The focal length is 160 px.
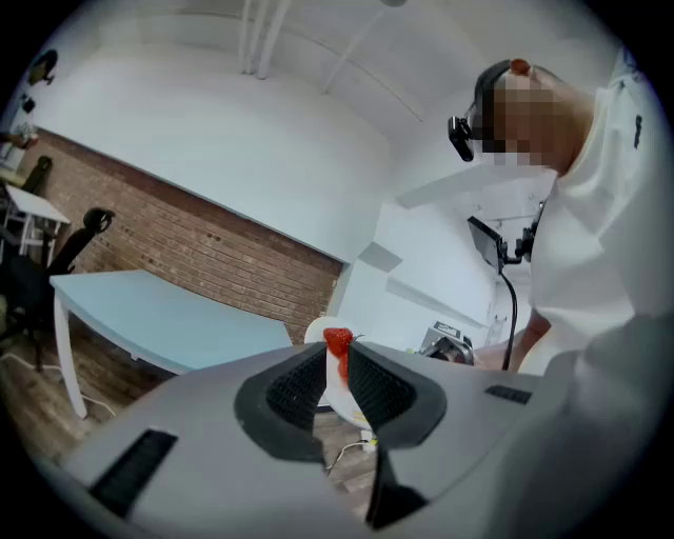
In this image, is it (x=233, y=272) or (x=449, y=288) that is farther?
(x=449, y=288)

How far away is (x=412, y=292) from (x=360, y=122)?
2.15m

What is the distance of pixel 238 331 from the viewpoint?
76.7 centimetres

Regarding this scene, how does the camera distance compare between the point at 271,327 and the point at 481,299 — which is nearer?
the point at 271,327

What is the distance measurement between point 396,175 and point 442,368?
6.156 ft

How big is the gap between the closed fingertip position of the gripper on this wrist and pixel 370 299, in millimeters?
1389

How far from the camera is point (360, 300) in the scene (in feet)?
4.57

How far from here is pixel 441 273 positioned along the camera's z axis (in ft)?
7.24

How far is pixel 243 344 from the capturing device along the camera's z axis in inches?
25.99

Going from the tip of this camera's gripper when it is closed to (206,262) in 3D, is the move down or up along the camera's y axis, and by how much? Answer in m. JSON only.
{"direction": "up", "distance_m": 0.088}

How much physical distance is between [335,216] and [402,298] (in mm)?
1222

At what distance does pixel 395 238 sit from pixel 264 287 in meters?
1.21

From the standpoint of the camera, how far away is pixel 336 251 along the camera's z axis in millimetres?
1324

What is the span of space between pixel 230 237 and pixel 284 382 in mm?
1297

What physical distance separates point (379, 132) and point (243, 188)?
177.3 centimetres

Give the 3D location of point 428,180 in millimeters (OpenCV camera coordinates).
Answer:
(750, -715, 1107)

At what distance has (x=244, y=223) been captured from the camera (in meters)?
1.11

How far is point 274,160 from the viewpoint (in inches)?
41.59

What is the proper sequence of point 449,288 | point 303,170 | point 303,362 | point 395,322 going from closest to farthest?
1. point 303,362
2. point 303,170
3. point 395,322
4. point 449,288

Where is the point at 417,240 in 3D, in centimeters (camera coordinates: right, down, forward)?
(104.5, -34.8, 191.4)

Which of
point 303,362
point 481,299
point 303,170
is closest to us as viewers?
point 303,362

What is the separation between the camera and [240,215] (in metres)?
1.03

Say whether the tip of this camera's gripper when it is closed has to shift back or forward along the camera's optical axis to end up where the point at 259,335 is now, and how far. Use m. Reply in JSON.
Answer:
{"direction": "forward", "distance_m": 0.724}

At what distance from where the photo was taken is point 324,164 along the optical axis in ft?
4.12

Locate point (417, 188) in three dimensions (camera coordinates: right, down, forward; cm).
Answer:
(69.8, -68.0, 120.8)

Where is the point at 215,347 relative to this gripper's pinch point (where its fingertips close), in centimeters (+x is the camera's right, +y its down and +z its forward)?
(-51.1, 28.2, 41.3)

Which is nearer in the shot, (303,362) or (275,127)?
(303,362)
